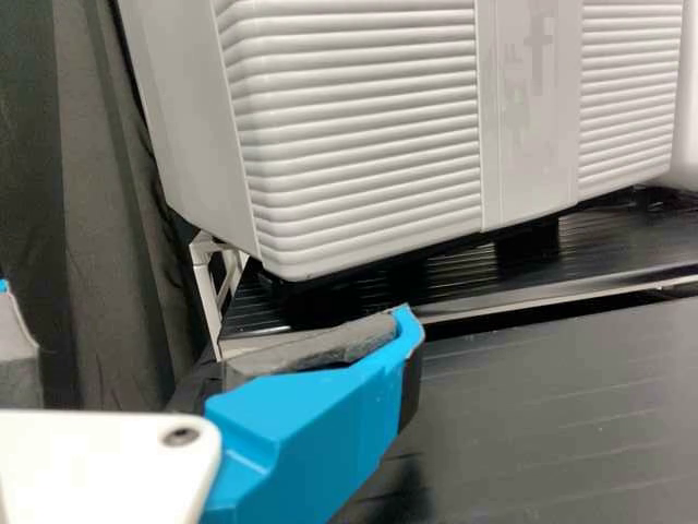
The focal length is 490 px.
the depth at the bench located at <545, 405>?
about 9.7 in

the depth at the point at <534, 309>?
about 14.8 in

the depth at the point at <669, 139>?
about 17.7 in

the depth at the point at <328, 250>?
about 12.1 in

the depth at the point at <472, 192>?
about 13.6 in

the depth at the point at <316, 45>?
about 10.9 in

